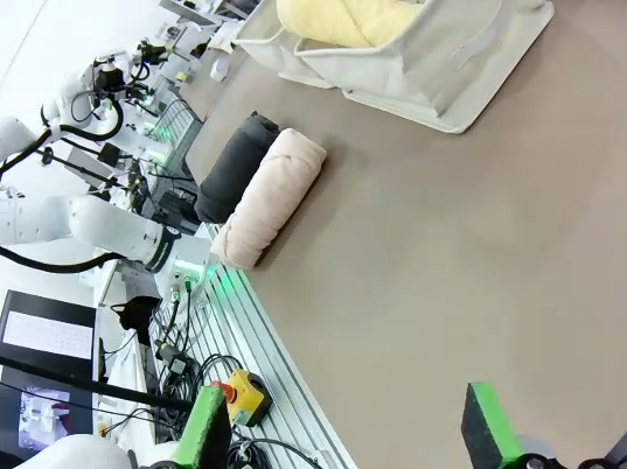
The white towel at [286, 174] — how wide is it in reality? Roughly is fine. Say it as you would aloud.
Three inches
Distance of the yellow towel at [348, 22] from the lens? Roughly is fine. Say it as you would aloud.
Sixteen inches
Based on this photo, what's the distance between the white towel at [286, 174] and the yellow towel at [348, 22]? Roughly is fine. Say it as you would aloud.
Nine inches
